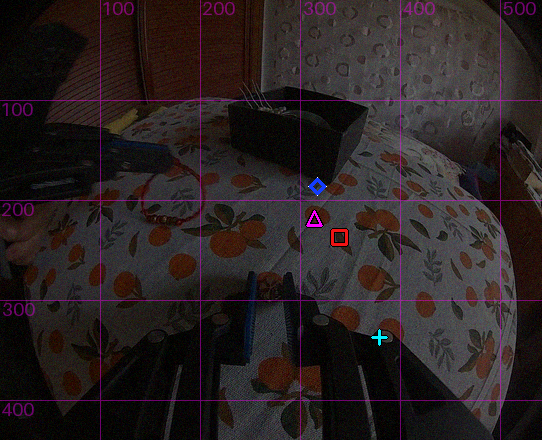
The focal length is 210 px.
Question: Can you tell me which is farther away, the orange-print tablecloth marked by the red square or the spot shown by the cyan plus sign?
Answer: orange-print tablecloth marked by the red square

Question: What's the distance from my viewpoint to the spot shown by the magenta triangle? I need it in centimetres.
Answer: 16.5

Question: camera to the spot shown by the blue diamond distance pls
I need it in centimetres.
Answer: 19.1

